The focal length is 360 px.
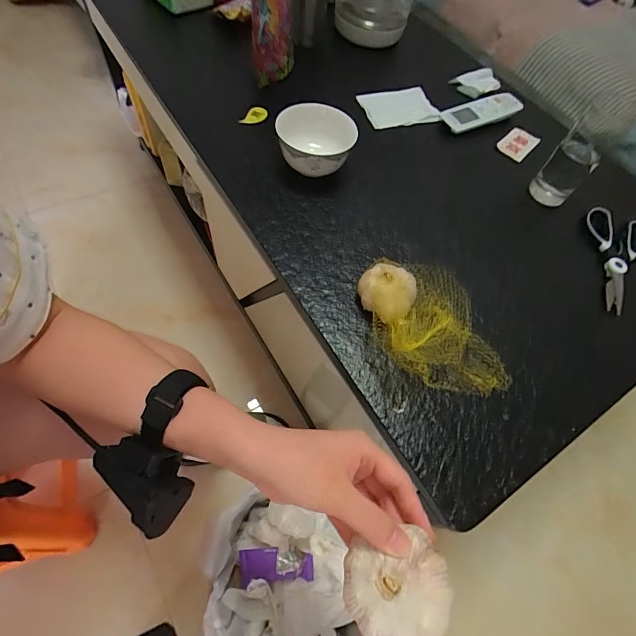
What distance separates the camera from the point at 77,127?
1.227 meters

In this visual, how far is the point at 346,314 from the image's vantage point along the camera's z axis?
0.430 metres

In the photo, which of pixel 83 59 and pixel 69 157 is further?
pixel 83 59

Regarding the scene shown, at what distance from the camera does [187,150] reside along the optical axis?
573 mm

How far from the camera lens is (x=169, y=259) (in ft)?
3.329

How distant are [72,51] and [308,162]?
58.09 inches

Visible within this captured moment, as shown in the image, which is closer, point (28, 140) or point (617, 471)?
point (617, 471)

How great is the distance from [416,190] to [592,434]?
2.068 ft

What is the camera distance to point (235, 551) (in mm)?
517

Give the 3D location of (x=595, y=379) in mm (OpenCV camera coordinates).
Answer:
(330, 73, 433)

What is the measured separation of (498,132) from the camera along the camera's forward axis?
0.644m

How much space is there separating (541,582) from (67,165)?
1.645 meters

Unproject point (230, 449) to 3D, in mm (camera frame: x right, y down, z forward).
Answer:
(-59, 89, 247)

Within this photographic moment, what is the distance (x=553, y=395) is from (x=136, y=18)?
114.0 centimetres

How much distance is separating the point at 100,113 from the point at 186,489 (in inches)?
57.05

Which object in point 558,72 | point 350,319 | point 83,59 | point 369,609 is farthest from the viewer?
point 83,59

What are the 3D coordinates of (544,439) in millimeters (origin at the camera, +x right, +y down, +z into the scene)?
(235, 126, 378)

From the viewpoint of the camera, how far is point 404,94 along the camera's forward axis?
68.3 cm

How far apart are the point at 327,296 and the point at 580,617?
76.5 cm

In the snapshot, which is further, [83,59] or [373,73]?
[83,59]

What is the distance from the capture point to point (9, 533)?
0.501m

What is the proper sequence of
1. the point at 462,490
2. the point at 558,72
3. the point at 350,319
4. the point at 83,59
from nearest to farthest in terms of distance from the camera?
the point at 462,490 < the point at 350,319 < the point at 558,72 < the point at 83,59

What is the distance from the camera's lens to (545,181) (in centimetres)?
57.6
